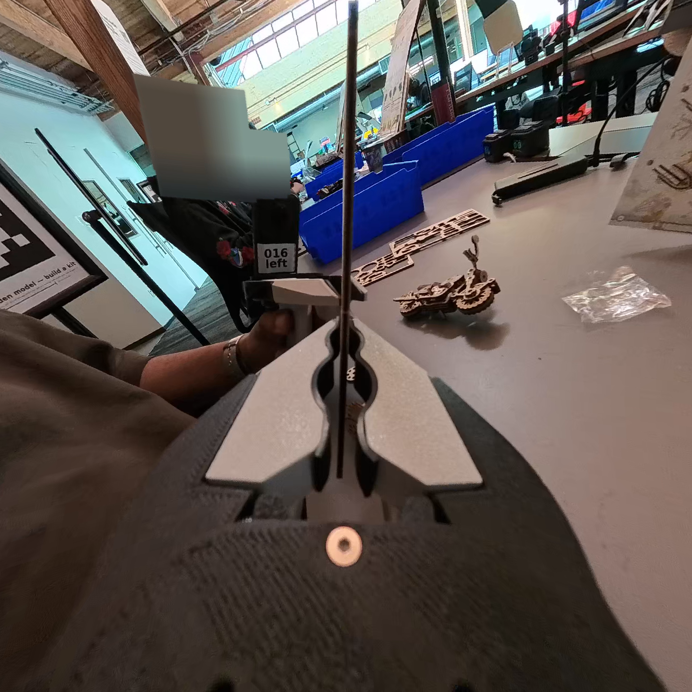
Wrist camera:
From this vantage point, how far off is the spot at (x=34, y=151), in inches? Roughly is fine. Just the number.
127

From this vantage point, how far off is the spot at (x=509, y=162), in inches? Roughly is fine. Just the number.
27

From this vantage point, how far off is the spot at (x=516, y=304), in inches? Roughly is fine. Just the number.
12

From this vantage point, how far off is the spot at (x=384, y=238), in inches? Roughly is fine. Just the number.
25

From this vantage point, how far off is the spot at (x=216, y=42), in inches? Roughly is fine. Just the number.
184

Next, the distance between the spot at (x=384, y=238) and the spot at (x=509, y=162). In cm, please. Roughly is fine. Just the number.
35

